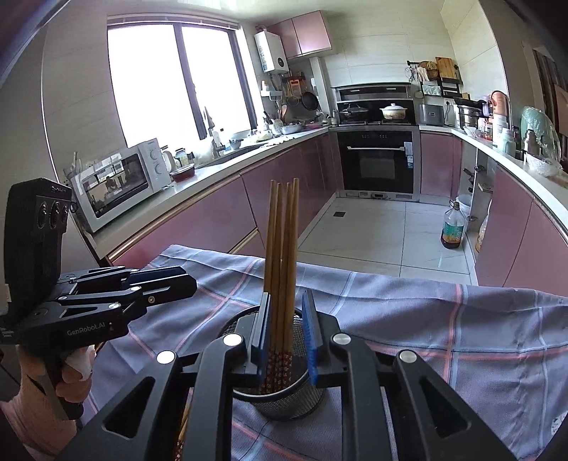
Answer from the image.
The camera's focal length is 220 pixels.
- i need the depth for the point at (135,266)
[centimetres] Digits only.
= 61.6
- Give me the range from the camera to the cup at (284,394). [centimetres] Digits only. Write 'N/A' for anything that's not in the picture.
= 11.7
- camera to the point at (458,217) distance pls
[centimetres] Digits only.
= 115.9
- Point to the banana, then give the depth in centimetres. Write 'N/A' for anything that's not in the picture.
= N/A
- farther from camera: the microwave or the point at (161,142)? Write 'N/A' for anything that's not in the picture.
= point at (161,142)
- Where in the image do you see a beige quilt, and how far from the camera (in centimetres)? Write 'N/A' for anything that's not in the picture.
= N/A
